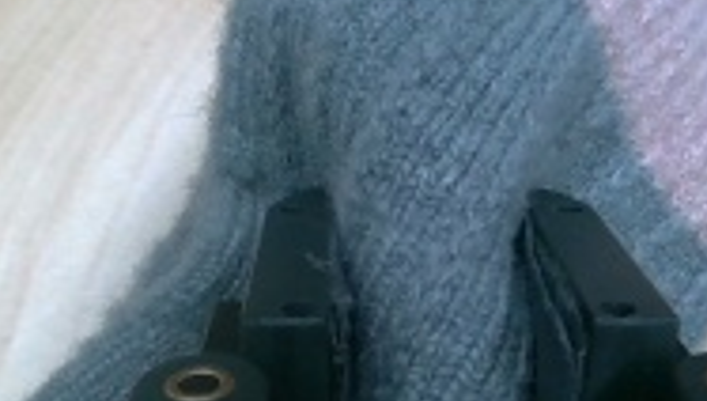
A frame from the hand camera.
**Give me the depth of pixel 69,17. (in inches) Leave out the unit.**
9.6

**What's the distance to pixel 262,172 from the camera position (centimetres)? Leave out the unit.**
12.6

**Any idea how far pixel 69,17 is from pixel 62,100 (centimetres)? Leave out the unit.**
2.8

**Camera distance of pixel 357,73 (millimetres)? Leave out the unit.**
100

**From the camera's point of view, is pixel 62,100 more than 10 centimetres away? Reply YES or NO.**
YES

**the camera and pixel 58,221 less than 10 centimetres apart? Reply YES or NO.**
NO

